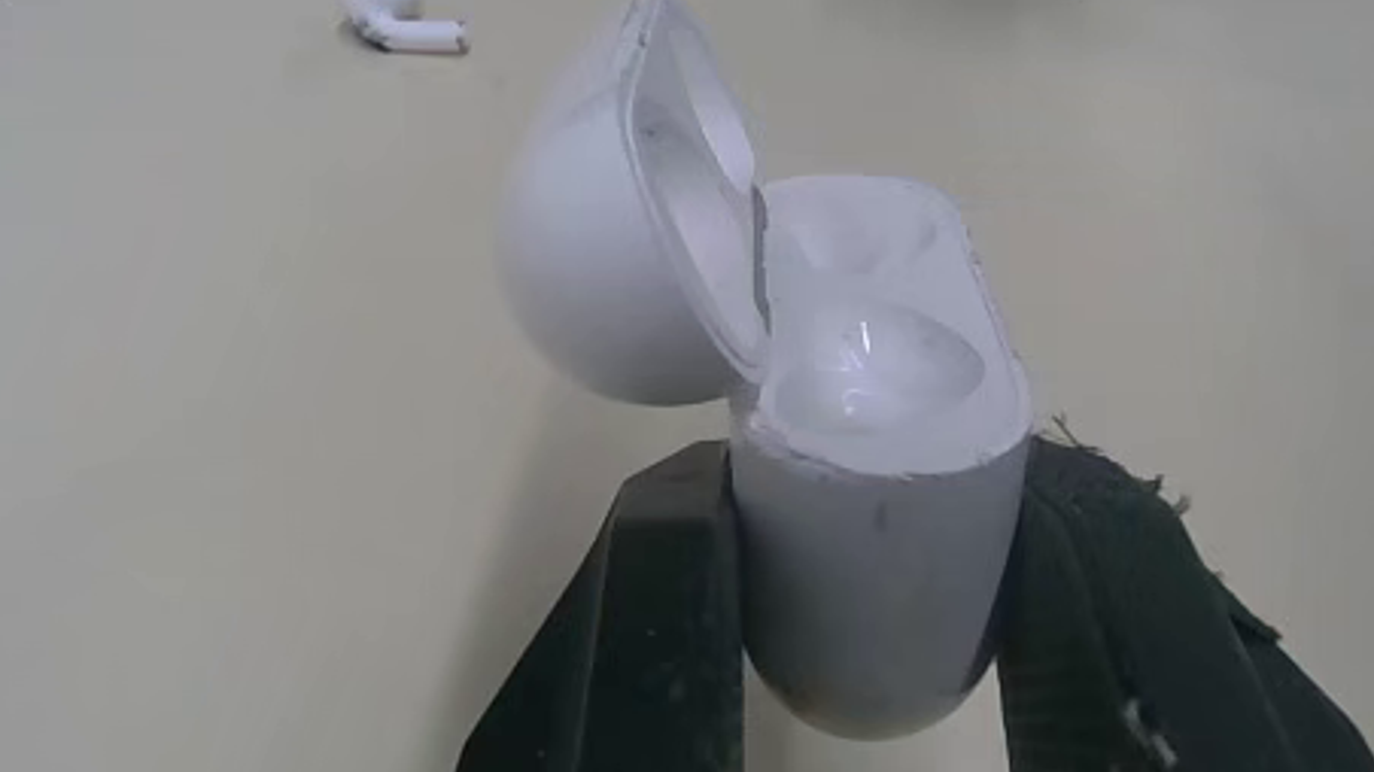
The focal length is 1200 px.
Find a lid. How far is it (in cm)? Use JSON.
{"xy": [633, 220], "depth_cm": 7.4}
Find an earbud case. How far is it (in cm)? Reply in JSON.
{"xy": [816, 302], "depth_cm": 8.5}
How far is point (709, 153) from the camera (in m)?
0.089
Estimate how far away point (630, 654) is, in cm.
6.7
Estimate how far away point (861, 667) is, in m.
0.082
